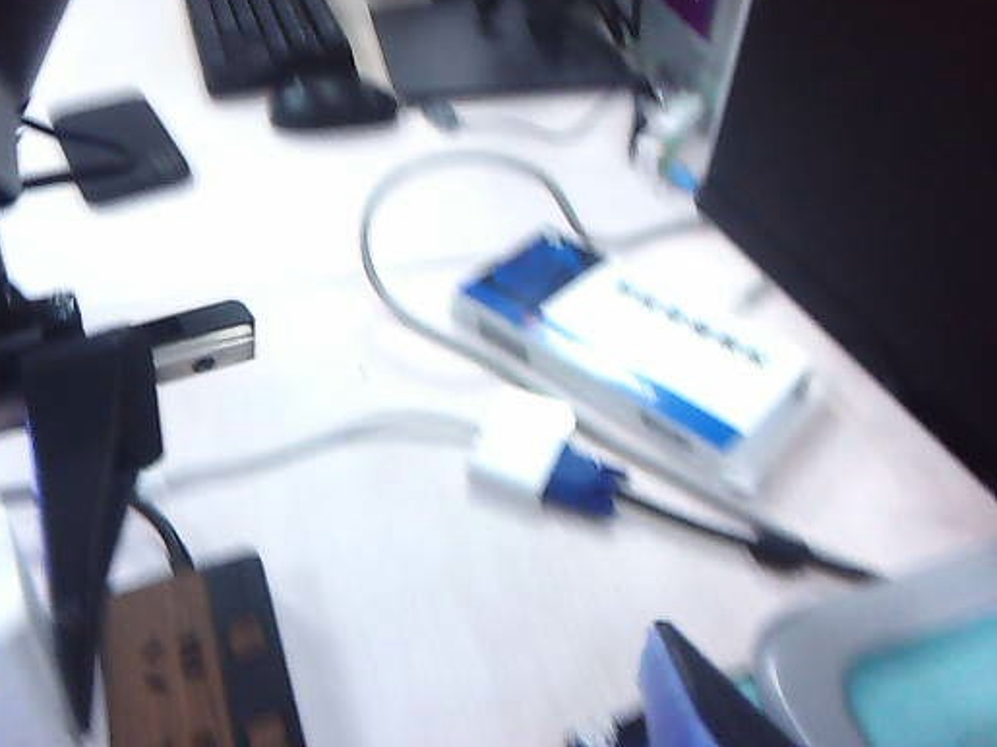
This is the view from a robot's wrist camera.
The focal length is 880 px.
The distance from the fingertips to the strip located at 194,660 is 28.9 centimeters.
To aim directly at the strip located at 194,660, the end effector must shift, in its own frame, down.
